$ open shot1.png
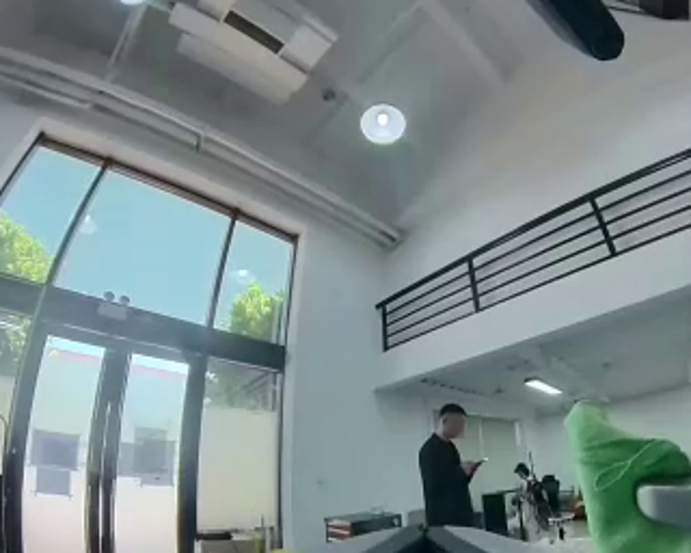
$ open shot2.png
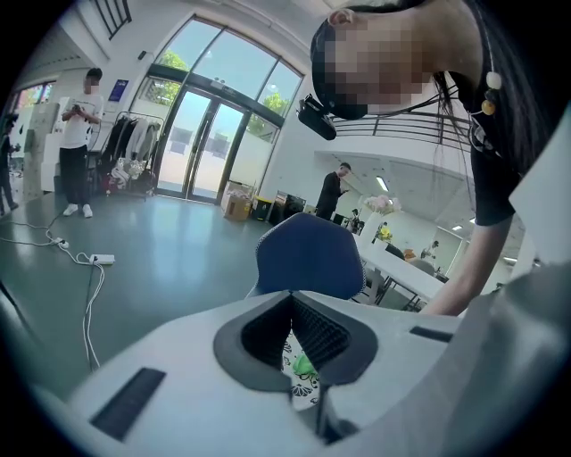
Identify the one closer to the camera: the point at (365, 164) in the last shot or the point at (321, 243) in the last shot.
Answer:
The point at (321, 243) in the last shot.
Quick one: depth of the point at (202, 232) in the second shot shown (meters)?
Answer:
1.64m.
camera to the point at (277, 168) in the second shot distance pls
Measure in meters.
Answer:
3.19m.
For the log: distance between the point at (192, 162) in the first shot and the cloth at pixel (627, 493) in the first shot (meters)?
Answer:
4.43m.
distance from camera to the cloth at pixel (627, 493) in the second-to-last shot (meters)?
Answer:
0.12m.
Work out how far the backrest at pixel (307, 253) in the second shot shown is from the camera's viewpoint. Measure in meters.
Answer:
0.51m.
